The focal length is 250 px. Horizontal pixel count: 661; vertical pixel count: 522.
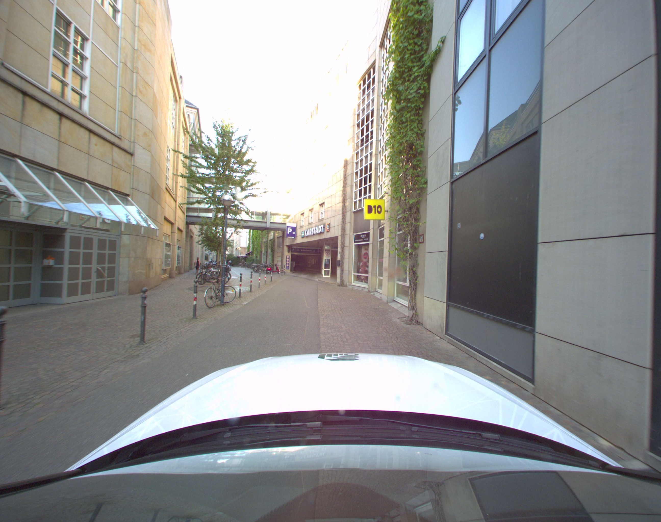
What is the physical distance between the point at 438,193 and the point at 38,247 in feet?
37.6

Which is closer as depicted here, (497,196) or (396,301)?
(497,196)

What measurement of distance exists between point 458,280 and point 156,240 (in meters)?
13.9

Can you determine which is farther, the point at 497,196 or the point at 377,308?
the point at 377,308

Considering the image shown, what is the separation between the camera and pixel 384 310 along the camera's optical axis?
7.92 metres

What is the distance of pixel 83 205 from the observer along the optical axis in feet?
23.4

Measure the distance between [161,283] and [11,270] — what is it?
23.0ft

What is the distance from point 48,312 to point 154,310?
2.35 m

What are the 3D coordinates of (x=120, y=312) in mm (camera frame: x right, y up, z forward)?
(-5994, -1465, 6904)

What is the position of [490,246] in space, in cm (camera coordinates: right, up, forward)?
(230, 19, 367)

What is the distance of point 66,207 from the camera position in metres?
6.33

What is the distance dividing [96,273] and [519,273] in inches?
474

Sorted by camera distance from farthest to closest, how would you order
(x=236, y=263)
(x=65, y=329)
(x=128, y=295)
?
(x=236, y=263)
(x=128, y=295)
(x=65, y=329)

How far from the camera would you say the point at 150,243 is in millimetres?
11201

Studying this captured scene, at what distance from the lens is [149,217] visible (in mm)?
10893

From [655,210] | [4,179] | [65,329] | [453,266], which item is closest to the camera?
[655,210]

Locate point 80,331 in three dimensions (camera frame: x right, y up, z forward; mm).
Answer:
(-5408, -1507, 5261)

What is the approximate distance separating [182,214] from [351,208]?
16031 mm

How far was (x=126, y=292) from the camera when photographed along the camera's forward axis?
378 inches

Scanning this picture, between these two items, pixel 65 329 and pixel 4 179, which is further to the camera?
pixel 4 179

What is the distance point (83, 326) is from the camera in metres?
5.52

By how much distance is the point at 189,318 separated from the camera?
6638 mm

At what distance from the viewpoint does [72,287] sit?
7835mm
